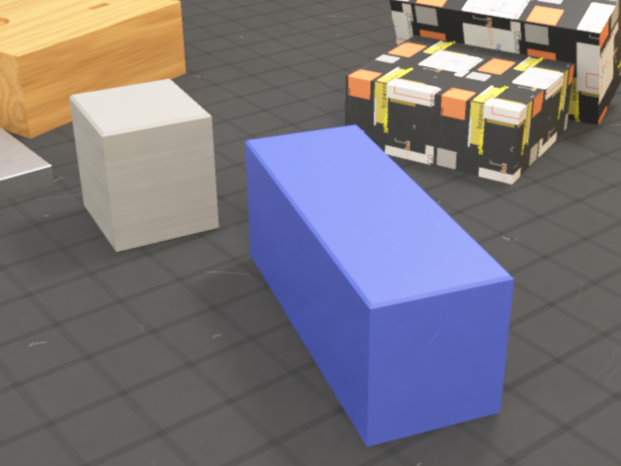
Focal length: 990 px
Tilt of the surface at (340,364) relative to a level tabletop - 90°
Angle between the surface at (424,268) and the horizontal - 0°
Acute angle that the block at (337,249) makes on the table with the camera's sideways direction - 71°
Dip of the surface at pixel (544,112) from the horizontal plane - 90°
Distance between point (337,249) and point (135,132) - 14.7 centimeters
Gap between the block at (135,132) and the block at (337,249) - 3.4 centimeters
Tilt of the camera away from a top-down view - 61°
